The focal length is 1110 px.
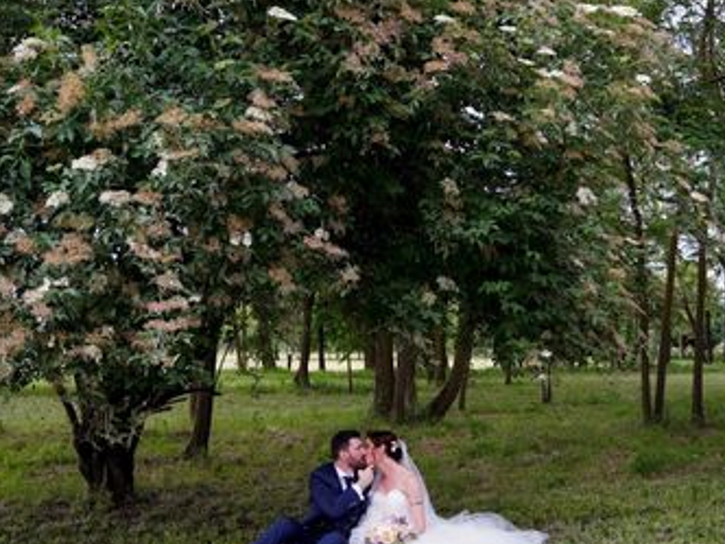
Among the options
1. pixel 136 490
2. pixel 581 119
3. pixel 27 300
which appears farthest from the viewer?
pixel 136 490

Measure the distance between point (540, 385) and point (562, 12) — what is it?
20397 millimetres

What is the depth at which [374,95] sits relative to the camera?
806 cm

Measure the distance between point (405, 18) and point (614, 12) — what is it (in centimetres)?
168

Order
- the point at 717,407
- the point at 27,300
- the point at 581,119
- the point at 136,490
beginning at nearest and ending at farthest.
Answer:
the point at 27,300, the point at 581,119, the point at 136,490, the point at 717,407

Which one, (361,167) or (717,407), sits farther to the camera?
(717,407)

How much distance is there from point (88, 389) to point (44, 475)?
6356 millimetres

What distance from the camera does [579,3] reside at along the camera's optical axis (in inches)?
357

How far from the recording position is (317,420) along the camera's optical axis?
20.3 meters

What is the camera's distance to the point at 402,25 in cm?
843

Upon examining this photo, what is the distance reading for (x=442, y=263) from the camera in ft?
31.5

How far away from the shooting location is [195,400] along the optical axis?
16.5 metres

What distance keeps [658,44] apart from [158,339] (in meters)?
5.25

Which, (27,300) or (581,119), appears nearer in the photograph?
(27,300)

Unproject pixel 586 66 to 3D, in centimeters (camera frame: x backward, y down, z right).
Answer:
(-918, -170, 185)

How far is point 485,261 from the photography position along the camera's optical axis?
9.41 meters

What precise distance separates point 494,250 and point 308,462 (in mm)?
6466

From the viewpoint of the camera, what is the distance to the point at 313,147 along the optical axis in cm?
909

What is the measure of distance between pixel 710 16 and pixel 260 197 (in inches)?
432

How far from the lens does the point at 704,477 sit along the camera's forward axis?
1331 cm

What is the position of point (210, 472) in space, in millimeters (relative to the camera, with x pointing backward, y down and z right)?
(-13977, 2534, -1916)

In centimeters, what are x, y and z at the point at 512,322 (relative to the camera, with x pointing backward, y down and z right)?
(-942, 42, 126)

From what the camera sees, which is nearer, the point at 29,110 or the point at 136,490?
the point at 29,110
